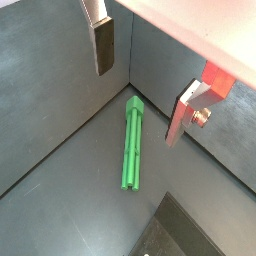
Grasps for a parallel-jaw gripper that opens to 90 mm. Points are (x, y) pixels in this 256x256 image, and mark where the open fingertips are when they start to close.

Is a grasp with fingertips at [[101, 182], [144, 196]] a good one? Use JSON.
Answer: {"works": false, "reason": "off_balance"}

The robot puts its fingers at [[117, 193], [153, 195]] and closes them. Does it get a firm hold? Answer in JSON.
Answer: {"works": false, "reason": "off_balance"}

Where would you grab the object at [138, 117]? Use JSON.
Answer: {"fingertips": [[120, 142], [145, 145]]}

